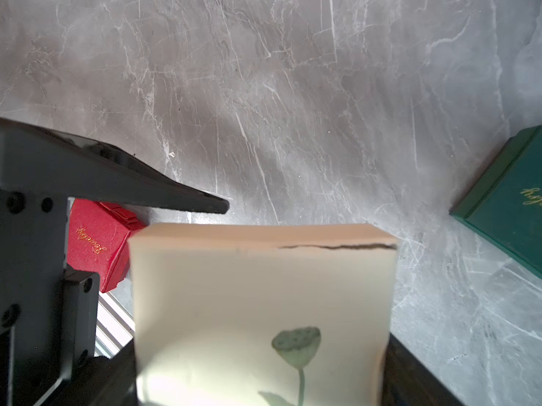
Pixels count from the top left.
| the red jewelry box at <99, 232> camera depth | 0.29 m |
